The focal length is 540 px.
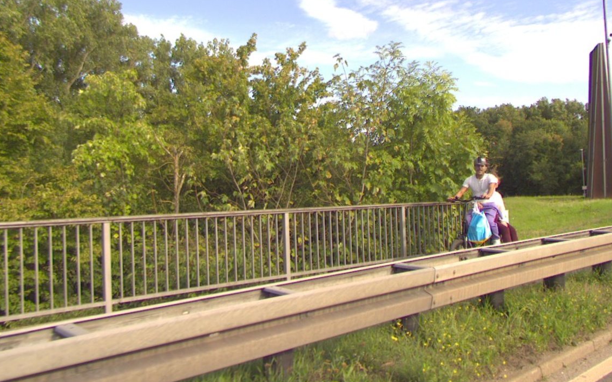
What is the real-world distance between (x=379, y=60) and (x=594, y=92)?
42.9 meters

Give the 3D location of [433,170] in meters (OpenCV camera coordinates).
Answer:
(2.31, -0.37, 9.99)

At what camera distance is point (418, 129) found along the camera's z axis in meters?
9.68

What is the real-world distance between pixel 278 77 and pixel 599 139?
38841 mm

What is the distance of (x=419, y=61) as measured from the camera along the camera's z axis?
32.2 feet

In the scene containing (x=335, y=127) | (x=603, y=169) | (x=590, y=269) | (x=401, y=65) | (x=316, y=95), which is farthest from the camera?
(x=603, y=169)

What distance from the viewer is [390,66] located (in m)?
9.60

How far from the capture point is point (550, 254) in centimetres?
535

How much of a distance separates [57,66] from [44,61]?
11093 millimetres

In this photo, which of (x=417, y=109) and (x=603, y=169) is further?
(x=603, y=169)

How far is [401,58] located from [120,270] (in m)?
8.57

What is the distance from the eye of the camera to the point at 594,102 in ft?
152

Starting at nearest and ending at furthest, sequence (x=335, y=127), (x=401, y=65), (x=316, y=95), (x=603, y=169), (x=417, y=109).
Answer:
(x=401, y=65)
(x=417, y=109)
(x=335, y=127)
(x=316, y=95)
(x=603, y=169)

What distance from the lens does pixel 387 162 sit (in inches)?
376

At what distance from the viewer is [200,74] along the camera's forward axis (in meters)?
13.3

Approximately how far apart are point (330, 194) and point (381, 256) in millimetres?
1899

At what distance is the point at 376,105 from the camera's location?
867 cm

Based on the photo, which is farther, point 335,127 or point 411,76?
point 335,127

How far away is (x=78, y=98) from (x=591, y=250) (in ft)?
35.5

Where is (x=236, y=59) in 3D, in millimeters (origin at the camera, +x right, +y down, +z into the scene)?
(-1748, -3164, 13235)

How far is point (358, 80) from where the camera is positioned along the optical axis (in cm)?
922

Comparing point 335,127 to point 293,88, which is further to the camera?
point 293,88

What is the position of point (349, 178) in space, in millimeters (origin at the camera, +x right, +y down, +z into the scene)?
(873, -247, 10880)
